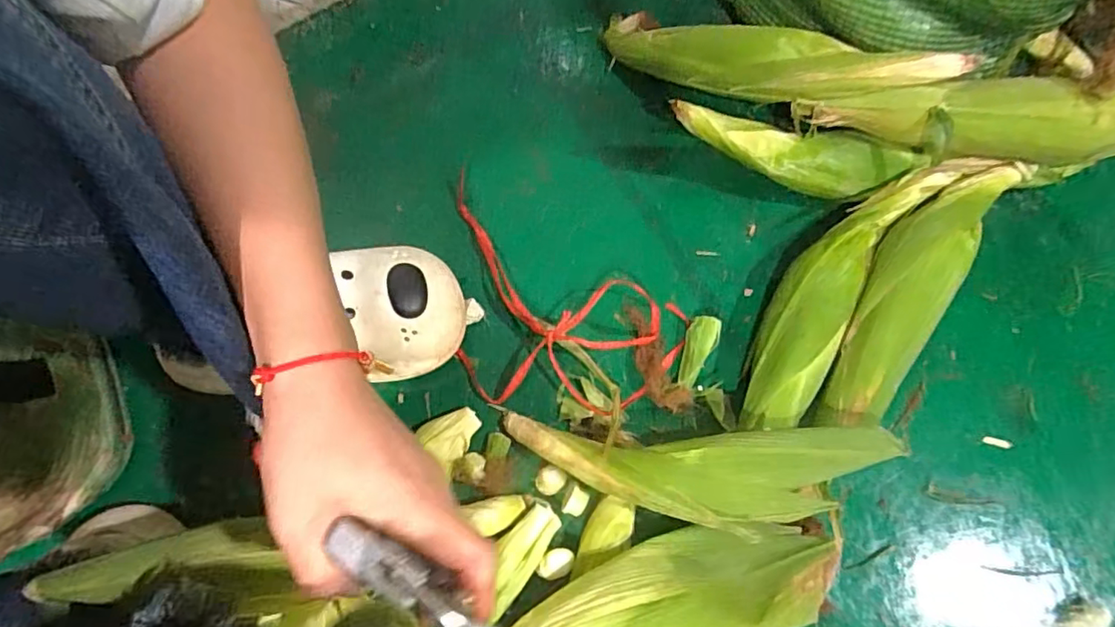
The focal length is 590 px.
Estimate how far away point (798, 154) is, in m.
0.495
